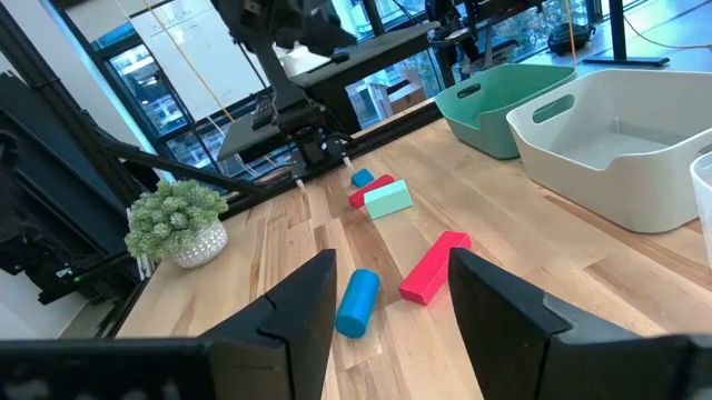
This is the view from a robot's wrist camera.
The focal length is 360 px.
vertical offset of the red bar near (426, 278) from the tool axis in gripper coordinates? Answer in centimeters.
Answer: 13.3 centimeters down
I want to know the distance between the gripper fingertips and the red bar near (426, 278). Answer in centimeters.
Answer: 24.5 centimeters
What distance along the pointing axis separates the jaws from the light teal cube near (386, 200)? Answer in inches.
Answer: 14.7 inches
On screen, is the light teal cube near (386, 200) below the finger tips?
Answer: no
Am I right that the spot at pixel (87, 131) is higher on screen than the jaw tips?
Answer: yes
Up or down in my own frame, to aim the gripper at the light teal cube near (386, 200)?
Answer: down
